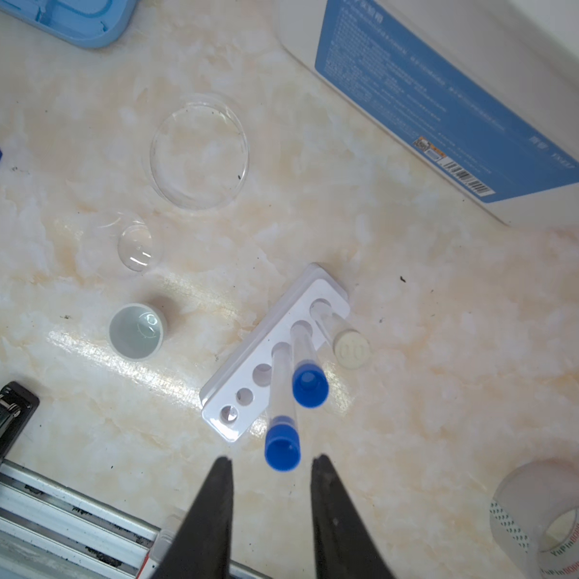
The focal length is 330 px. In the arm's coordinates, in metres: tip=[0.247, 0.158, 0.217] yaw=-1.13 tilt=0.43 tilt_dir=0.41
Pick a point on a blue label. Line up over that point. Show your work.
Blue label: at (405, 85)
Where the gripper would land: (263, 351)
Gap right in the image ≈ 0.094 m
Gap up in the image ≈ 0.171 m
Image right, in the arm's axes = (cos(yaw), sin(yaw)) = (cos(-1.13), sin(-1.13)) = (0.427, -0.904)
Image up, in the arm's axes = (-sin(yaw), cos(yaw)) = (0.904, 0.427)
Move = gap right * image right + gap up * image up = 0.094 * (0.427, -0.904) + 0.171 * (0.904, 0.427) = (0.195, -0.012) m
New position = tip + move = (0.247, 0.158) + (0.195, -0.012) = (0.442, 0.146) m
Length of the move = sqrt(0.195^2 + (-0.012)^2) = 0.195 m
Lined up already (within 0.02 m)? 0.195 >= 0.02, so no
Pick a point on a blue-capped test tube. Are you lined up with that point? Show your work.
Blue-capped test tube: at (309, 379)
Where the gripper would land: (263, 351)
Gap right in the image ≈ 0.018 m
Gap up in the image ≈ 0.013 m, ignoring height (the point only appears below the landing spot because of the viewpoint)
Image right, in the arm's axes = (cos(yaw), sin(yaw)) = (cos(-1.13), sin(-1.13)) = (0.427, -0.904)
Image up, in the arm's axes = (-sin(yaw), cos(yaw)) = (0.904, 0.427)
Move = gap right * image right + gap up * image up = 0.018 * (0.427, -0.904) + 0.013 * (0.904, 0.427) = (0.019, -0.011) m
New position = tip + move = (0.247, 0.158) + (0.019, -0.011) = (0.266, 0.147) m
Length of the move = sqrt(0.019^2 + (-0.011)^2) = 0.022 m
Lined up (within 0.02 m)? 0.022 >= 0.02, so no
